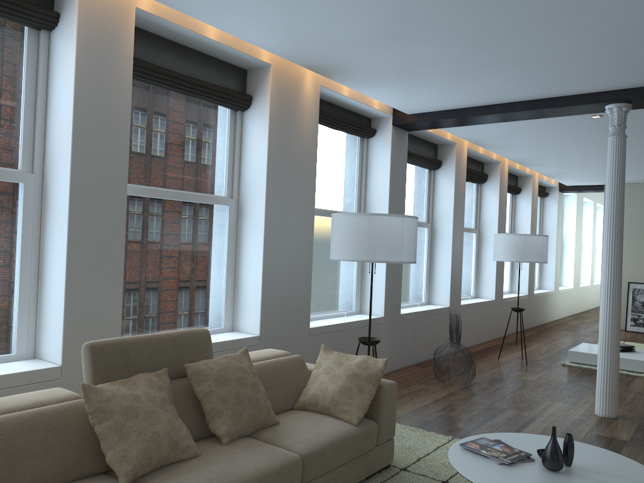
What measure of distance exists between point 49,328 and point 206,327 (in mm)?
1458

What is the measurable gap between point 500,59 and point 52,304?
3703mm

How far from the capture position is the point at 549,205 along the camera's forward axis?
12.6 meters

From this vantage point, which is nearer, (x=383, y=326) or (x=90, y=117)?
(x=90, y=117)

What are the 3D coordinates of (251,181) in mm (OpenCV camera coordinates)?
(-614, -526, 4883)

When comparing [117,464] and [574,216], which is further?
[574,216]

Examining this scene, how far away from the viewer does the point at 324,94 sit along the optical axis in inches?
222

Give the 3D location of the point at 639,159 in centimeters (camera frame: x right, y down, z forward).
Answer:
(489, -126, 858)

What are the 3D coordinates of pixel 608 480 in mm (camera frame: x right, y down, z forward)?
(1367, 1142, 2662)

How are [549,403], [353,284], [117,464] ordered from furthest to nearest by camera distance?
[353,284]
[549,403]
[117,464]

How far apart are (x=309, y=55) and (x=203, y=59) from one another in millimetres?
871

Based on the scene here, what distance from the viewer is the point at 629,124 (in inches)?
250

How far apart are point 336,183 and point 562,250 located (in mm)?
9804

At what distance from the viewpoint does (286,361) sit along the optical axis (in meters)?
3.79

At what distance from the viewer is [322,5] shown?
11.7 feet

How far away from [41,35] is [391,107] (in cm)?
388

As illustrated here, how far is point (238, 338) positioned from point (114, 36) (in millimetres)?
2432

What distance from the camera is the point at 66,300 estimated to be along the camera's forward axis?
3388 millimetres

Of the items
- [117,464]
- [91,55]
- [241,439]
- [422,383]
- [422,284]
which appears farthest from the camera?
[422,284]

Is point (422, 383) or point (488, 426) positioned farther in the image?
point (422, 383)

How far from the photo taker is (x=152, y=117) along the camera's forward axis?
4.27 meters

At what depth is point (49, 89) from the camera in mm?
3557

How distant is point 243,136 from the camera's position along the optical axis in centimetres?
497
